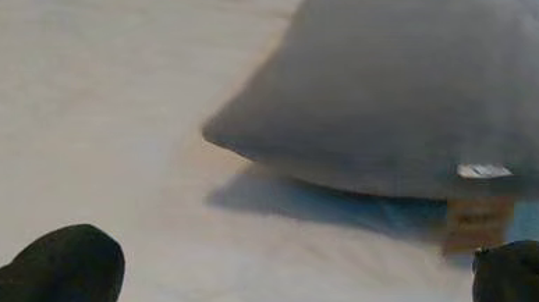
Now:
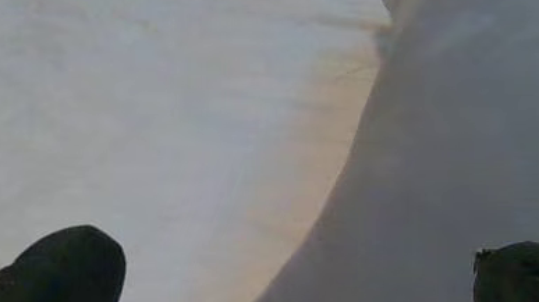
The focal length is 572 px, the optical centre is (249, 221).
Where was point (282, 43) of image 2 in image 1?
[247, 29]
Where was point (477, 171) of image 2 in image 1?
[332, 46]
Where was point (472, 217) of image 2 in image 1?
[327, 66]
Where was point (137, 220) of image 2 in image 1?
[139, 125]
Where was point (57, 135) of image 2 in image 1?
[80, 80]
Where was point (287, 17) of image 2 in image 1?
[253, 13]
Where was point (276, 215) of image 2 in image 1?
hidden
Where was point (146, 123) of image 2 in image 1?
[145, 74]
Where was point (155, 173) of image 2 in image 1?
[152, 101]
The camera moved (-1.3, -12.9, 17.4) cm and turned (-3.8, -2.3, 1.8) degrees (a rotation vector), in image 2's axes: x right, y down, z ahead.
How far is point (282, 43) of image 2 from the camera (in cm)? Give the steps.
Match in image 1: (247, 29)
Lens distortion: small
Corrected for the turn = (247, 29) rotated by (3.8, 2.3, -1.8) degrees = (263, -15)
Parallax in y = -15 - 43 = -58 px
Pixels from centre = -15 - 221 = -236 px
Depth = (focal length * move down - pixels from centre * move ahead) / parallax = (572 * (-12.9) - (-236) * 17.4) / (-58) = (-7378.8 - (-4106.4)) / (-58) = -3272.4 / (-58) = 56.4 cm
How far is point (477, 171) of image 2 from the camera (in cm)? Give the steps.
Match in image 1: (332, 46)
Lens distortion: small
Corrected for the turn = (332, 46) rotated by (3.8, 2.3, -1.8) degrees = (351, -1)
Parallax in y = -1 - 171 = -172 px
Pixels from centre = -1 - 221 = -222 px
Depth = (focal length * move down - pixels from centre * move ahead) / parallax = (572 * (-12.9) - (-222) * 17.4) / (-172) = (-7378.8 - (-3862.8)) / (-172) = -3516 / (-172) = 20.4 cm
